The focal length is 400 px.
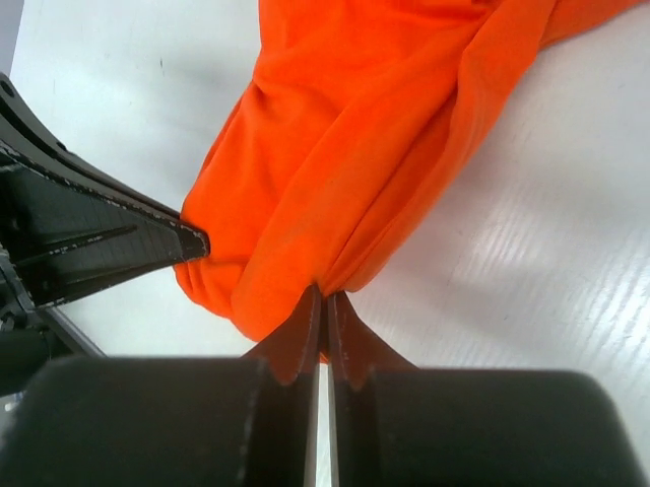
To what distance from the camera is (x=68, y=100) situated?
414 millimetres

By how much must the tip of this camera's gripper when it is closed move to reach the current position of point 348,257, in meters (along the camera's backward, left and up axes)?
(-0.002, -0.012, 0.013)

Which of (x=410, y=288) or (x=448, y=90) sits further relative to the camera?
(x=410, y=288)

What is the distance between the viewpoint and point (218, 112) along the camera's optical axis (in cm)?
30.3

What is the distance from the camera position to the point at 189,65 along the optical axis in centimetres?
32.1

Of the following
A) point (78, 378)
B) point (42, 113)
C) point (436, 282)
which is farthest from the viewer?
point (42, 113)

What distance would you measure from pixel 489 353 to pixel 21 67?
1.903 feet

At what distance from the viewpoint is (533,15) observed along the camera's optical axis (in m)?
0.179

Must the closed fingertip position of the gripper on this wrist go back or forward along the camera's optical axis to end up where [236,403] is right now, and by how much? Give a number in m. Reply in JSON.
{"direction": "back", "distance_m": 0.117}

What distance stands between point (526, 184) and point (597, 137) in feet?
0.124

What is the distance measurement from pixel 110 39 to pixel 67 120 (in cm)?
9.9

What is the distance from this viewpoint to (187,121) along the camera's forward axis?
0.321 m

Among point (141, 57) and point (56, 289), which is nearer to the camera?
point (56, 289)

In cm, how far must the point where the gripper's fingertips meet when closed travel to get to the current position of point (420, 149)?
8.4

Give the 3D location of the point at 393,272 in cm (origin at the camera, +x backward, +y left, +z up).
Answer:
(-23.2, -4.2, -1.7)

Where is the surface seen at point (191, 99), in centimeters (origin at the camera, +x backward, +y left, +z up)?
(-32.0, 10.5, 11.6)

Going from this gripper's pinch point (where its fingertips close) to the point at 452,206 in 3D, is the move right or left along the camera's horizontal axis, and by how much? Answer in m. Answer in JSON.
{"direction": "right", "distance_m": 0.073}

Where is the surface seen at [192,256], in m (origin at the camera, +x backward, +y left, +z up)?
(-0.201, 0.066, -0.006)

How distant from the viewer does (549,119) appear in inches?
7.85

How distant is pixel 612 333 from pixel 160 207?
0.228 m

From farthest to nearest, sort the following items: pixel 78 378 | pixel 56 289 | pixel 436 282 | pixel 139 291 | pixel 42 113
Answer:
pixel 42 113 → pixel 139 291 → pixel 436 282 → pixel 56 289 → pixel 78 378

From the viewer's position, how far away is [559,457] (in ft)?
0.095

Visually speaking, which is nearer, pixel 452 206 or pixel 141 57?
pixel 452 206

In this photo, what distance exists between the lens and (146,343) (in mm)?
334

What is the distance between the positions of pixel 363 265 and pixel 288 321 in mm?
56

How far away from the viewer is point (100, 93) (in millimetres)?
385

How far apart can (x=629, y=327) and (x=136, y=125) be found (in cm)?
38.3
